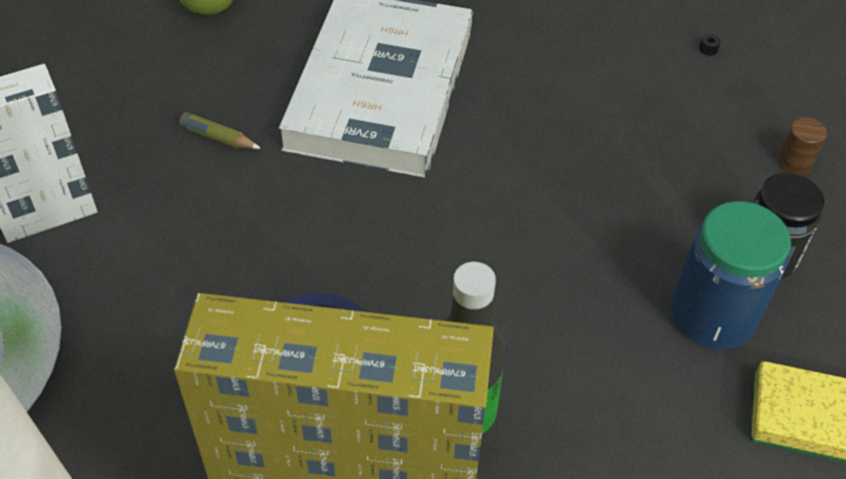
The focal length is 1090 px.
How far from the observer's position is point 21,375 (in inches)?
38.57

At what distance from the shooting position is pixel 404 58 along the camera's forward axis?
120.9 centimetres

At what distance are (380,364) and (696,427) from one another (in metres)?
0.415

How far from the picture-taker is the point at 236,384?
2.218 feet

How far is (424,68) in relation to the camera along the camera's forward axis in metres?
1.200

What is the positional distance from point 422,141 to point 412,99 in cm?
6.2

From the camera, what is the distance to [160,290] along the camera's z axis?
1.054 metres

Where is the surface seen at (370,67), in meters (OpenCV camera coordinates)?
(-0.058, -0.190, 1.199)

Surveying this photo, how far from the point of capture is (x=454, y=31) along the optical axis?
123.8 cm

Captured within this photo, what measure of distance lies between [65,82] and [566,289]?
60.9 cm

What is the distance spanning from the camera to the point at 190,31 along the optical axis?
1.280m

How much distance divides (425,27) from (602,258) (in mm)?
350

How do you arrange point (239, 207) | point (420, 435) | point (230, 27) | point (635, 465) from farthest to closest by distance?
point (230, 27) → point (239, 207) → point (635, 465) → point (420, 435)

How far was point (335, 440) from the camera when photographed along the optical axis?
0.720 metres

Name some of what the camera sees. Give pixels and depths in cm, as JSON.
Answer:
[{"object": "gear", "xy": [709, 45], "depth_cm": 126.1}, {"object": "jar", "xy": [730, 274], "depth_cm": 93.9}]

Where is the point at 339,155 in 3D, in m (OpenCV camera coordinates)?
(-0.088, -0.090, 1.156)

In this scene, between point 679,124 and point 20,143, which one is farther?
point 679,124

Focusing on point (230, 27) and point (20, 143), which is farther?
point (230, 27)
